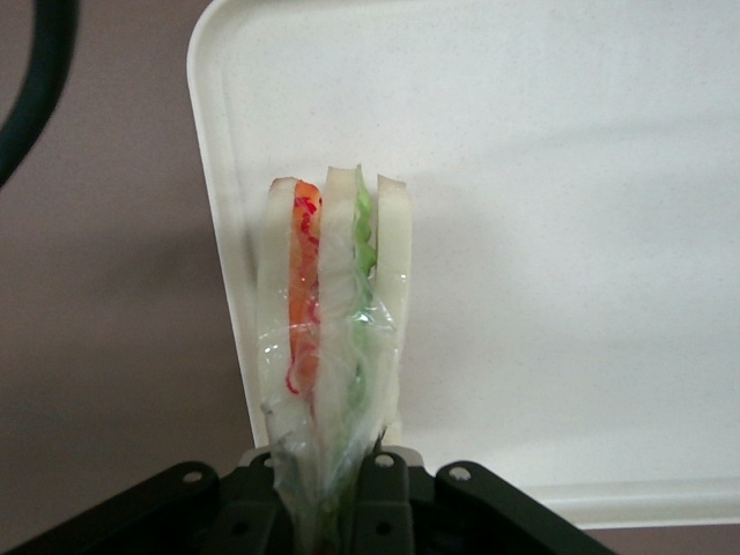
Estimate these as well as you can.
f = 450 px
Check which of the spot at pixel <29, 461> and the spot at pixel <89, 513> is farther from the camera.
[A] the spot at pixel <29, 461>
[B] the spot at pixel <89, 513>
A
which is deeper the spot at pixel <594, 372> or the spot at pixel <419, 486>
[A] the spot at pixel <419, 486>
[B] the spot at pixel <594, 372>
B
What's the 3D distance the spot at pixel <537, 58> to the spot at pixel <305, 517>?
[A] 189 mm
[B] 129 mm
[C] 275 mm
A
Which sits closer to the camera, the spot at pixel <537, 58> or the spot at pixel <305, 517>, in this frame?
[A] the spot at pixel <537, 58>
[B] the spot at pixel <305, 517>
B
